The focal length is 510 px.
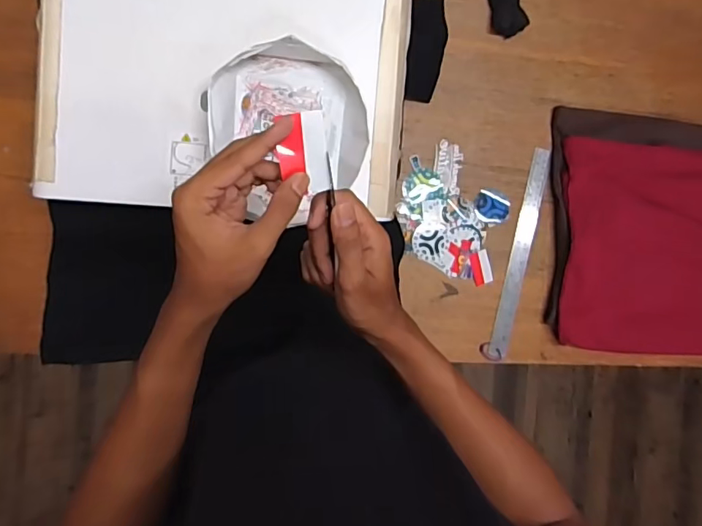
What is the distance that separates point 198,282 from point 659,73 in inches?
31.96

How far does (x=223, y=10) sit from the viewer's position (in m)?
0.56

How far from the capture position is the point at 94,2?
55.0cm

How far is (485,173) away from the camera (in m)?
0.79

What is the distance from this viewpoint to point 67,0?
0.55 m

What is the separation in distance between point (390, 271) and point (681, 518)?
1.93 m

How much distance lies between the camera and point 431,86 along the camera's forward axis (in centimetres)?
76.3

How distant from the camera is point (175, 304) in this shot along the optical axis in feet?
1.27

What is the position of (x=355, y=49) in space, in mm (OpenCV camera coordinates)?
(5, -246, 582)

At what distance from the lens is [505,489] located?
442 mm

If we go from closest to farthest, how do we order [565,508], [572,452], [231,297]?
1. [231,297]
2. [565,508]
3. [572,452]

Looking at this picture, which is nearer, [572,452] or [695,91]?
[695,91]

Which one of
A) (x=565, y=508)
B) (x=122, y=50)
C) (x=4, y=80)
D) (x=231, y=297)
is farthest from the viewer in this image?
(x=4, y=80)

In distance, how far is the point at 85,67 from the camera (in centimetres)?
55.5

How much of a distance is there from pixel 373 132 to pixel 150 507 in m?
0.43

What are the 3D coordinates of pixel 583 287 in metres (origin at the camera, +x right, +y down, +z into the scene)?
(0.348, 0.036, 0.769)

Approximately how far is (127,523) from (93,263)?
38.1 cm

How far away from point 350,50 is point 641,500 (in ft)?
6.04

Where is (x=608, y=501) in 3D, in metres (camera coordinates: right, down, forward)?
(0.861, 0.793, 1.741)

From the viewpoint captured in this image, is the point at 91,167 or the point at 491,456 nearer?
the point at 491,456

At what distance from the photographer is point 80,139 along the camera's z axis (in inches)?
22.12

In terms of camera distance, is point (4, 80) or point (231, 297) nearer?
point (231, 297)

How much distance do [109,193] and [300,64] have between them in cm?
25.6
